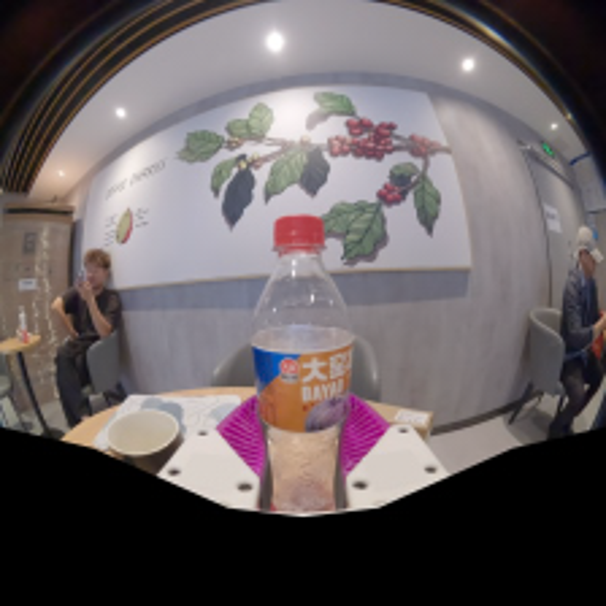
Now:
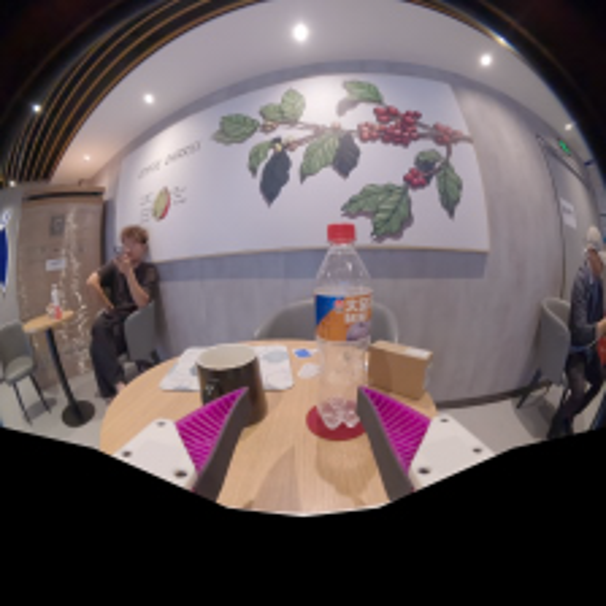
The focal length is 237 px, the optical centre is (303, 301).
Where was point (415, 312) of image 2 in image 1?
[393, 339]
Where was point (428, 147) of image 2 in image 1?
[404, 160]
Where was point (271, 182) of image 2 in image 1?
[234, 203]
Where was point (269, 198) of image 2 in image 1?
[231, 221]
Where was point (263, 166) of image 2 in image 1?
[226, 185]
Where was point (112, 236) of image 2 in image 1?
[79, 259]
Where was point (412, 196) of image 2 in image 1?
[386, 213]
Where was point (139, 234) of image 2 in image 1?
[101, 258]
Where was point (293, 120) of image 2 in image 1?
[260, 136]
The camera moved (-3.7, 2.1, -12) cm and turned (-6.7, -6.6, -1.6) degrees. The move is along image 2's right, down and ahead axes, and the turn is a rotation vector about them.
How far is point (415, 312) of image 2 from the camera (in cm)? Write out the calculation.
In image 1: (393, 339)
Lens distortion: too large to triangulate
Estimated depth: about 126.8 cm
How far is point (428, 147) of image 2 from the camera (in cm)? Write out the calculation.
In image 1: (404, 160)
Lens distortion: too large to triangulate
Estimated depth: about 96.0 cm
